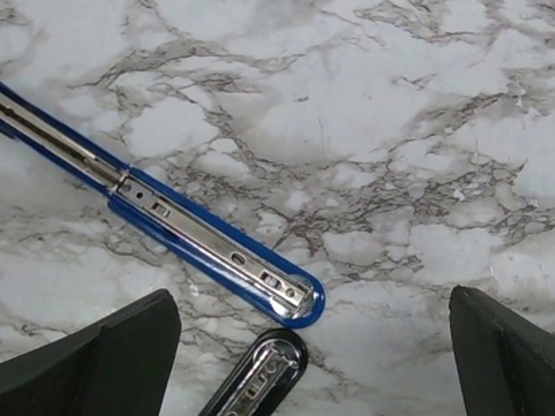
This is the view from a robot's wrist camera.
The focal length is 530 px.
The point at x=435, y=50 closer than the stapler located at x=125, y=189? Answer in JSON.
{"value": false}
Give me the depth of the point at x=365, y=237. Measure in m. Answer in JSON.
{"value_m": 0.350}
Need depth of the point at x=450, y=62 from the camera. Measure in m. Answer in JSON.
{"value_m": 0.377}
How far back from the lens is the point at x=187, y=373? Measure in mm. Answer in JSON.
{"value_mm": 332}
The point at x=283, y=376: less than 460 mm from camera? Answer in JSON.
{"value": true}
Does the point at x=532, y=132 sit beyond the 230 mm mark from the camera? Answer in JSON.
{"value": true}
